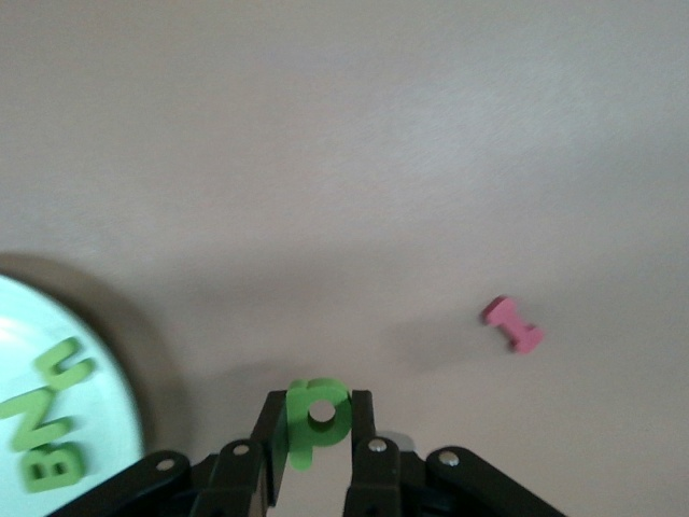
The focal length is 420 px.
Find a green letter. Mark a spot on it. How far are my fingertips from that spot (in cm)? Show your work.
Where the fingertips would meet: pixel (319, 412), depth ~ 16.4 cm
Green letter: pixel (58, 377), depth ~ 22.3 cm
Ahead = object depth - fingertip depth = 22.3 - 16.4 = 5.9 cm
Right of the fingertips ~ -14.5 cm
Down from the fingertips ~ 0.4 cm
Total distance = sqrt(ahead**2 + right**2 + down**2) = sqrt(5.9**2 + (-14.5)**2 + 0.4**2) = 15.7 cm
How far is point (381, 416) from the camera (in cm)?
23.9
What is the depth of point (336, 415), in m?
0.152
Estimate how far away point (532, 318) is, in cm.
23.3
